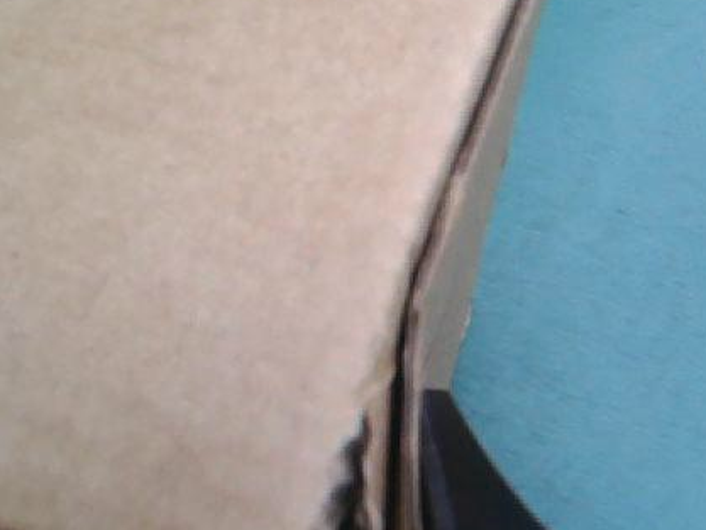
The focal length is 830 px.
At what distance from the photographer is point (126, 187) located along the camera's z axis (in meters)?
0.087

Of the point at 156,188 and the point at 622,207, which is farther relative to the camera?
the point at 622,207

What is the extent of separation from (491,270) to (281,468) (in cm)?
21.0

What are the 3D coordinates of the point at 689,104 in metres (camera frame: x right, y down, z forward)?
(0.118, -0.057, 0.290)

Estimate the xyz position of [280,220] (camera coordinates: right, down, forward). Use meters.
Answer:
(-0.007, -0.005, 0.086)

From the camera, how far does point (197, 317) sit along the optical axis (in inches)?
3.24

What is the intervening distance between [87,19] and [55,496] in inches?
2.02

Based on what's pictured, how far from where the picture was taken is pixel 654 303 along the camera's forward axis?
273 mm

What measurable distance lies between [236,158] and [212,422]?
28 millimetres

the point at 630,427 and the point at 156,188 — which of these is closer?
the point at 156,188

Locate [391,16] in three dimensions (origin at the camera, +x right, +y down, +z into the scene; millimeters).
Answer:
(4, -29, 95)

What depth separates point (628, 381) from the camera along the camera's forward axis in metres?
0.267

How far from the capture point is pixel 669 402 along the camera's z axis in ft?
0.867

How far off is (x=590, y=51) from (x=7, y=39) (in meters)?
0.245

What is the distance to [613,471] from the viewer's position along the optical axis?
0.853 feet

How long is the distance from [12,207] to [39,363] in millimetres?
17

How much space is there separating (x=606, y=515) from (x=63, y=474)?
0.215 metres

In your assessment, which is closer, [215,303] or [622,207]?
[215,303]

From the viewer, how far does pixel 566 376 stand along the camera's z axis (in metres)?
0.269

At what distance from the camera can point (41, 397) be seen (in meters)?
0.080

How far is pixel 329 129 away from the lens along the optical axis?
9.0cm
